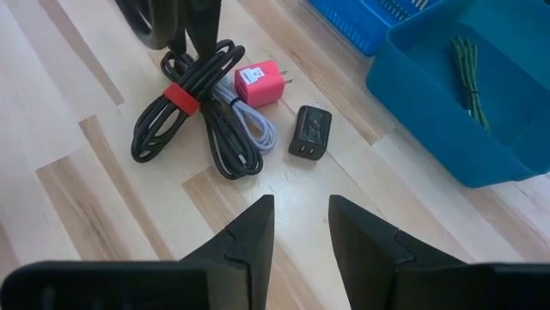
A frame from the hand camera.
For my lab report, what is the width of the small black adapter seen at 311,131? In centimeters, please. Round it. About 3 centimeters.
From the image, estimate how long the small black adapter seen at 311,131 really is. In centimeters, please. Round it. About 5 centimeters.
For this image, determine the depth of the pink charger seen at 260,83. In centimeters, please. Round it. About 26 centimeters.
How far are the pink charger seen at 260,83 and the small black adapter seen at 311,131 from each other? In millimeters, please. About 65 millimeters.
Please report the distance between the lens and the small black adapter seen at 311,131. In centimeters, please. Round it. About 25 centimeters.
